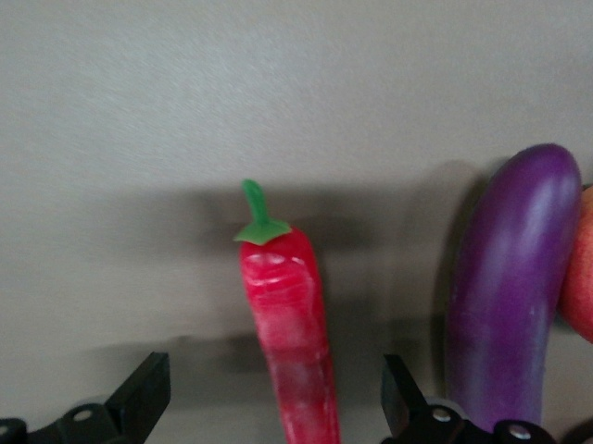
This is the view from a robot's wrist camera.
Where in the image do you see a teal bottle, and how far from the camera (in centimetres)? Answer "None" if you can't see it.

None

For the fingers to point straight at the red chili pepper at pixel column 288, row 314, how much horizontal and vertical travel is needed, in centimetres? Count right and down as positive. Answer "None" if you can't see it.

[+0.6, -3.0]

